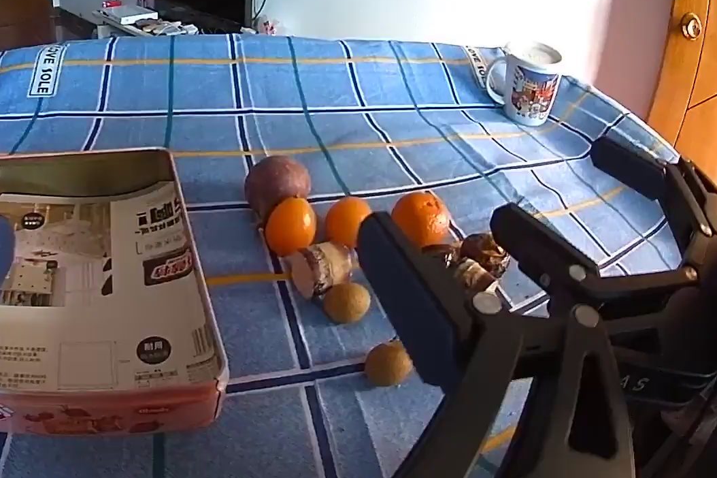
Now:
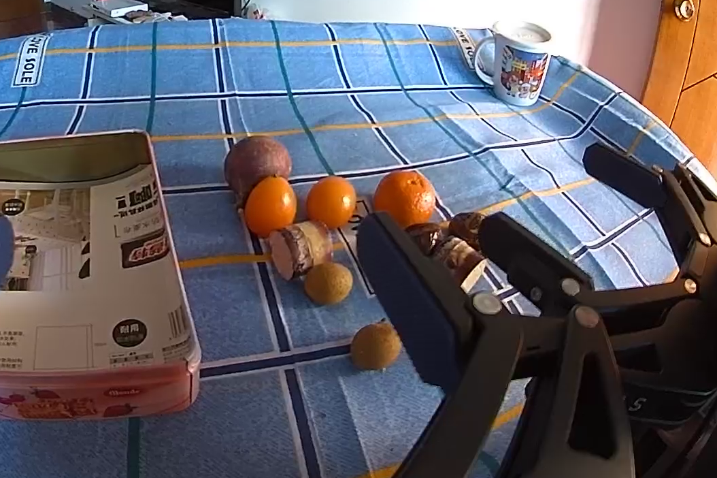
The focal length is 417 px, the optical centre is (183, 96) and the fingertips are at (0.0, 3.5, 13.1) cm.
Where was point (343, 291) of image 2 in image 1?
[361, 310]
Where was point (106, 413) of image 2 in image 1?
[133, 429]
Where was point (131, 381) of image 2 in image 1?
[161, 399]
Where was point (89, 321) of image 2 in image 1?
[113, 338]
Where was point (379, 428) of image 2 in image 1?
[394, 441]
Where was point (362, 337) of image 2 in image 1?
[376, 354]
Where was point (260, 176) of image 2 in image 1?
[281, 197]
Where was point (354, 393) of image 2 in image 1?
[371, 408]
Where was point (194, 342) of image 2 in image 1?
[224, 361]
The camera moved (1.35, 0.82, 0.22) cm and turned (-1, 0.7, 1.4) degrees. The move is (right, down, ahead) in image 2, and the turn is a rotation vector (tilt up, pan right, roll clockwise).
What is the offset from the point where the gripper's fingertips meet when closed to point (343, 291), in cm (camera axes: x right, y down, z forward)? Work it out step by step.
Same point in image 1: (361, 310)
Lens distortion: too large to triangulate
Estimated depth ≈ 20.2 cm
Right of the camera ≈ 8.9 cm
Down from the camera ≈ 10.9 cm
From the fingertips = (right, down, depth) − fingertips = (8.9, 10.9, 20.2) − (0.0, 3.5, 13.1) = (8.9, 7.4, 7.1) cm
Would closing now pinch that exact spot? no
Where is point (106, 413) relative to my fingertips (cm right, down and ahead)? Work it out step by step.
Same point in image 1: (133, 429)
Lens distortion: too large to triangulate
Estimated depth ≈ 14.7 cm
Right of the camera ≈ -3.5 cm
Down from the camera ≈ 14.4 cm
From the fingertips = (right, down, depth) − fingertips = (-3.5, 14.4, 14.7) − (0.0, 3.5, 13.1) = (-3.5, 10.9, 1.6) cm
Would closing now pinch that exact spot? no
